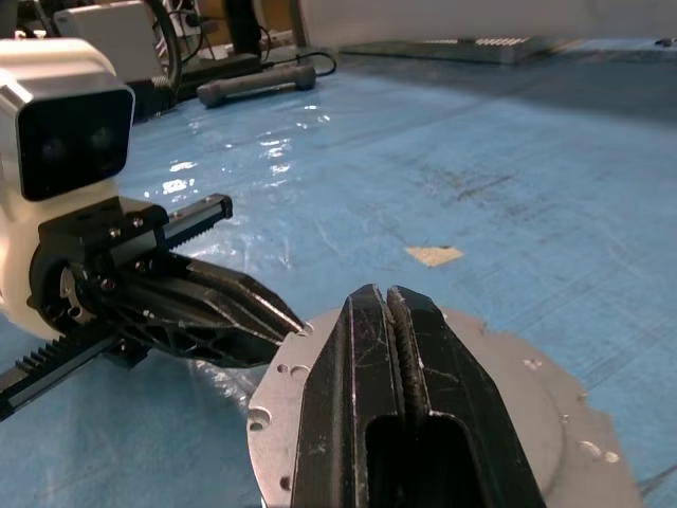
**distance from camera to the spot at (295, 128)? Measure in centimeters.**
52.7

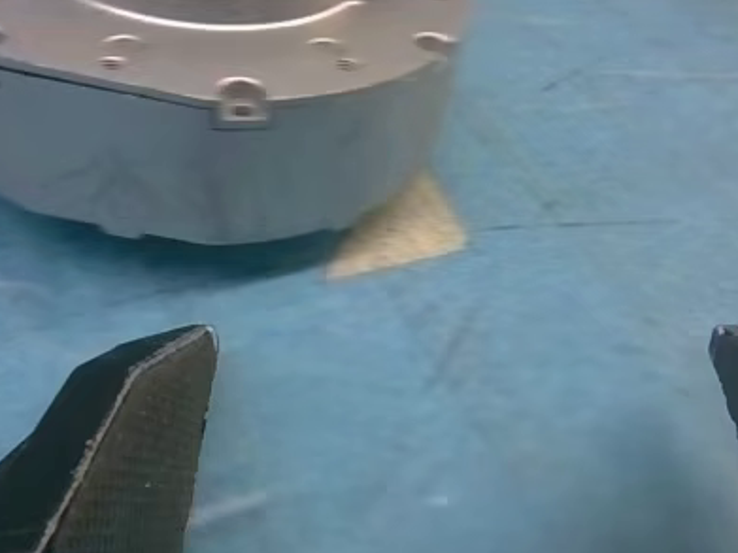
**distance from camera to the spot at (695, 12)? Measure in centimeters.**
23.8

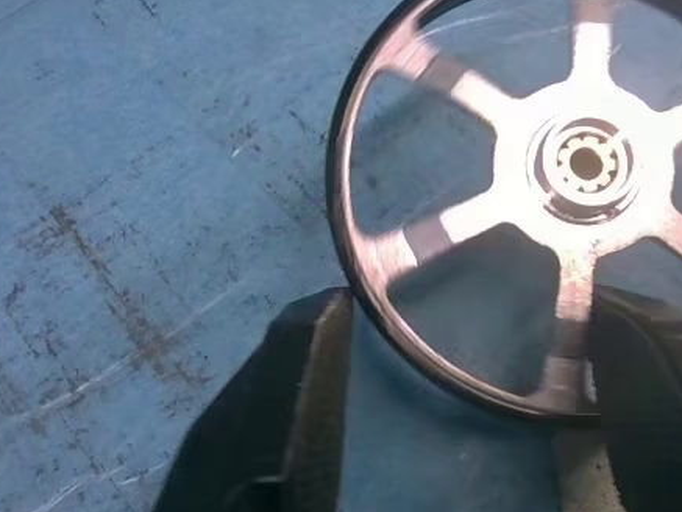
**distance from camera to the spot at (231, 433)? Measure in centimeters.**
7.0

